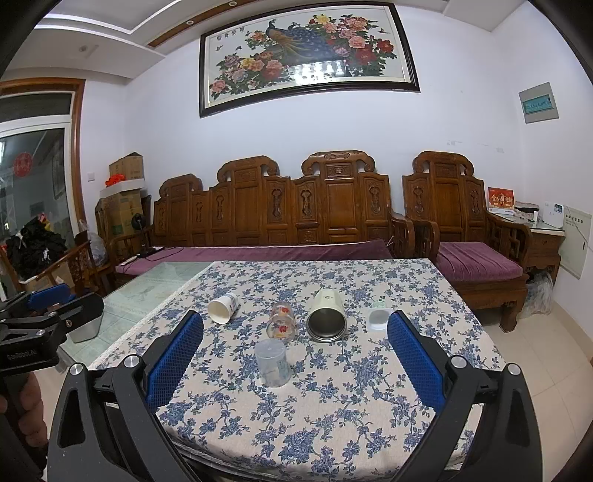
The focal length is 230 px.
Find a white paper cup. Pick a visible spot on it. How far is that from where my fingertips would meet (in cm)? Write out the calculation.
Where the fingertips would meet: pixel (297, 312), depth ≈ 12.9 cm
White paper cup: pixel (221, 308), depth ≈ 57.9 cm
Ahead = object depth − fingertip depth = 57.9 − 12.9 = 45.0 cm
Right of the fingertips ≈ -20.0 cm
Down from the fingertips ≈ 12.2 cm
Straight-line distance = √(ahead² + right² + down²) = √(45.0² + (-20.0)² + 12.2²) = 50.7 cm
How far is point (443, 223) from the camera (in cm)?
138.9
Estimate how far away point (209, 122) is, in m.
1.658
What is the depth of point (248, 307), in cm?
66.3
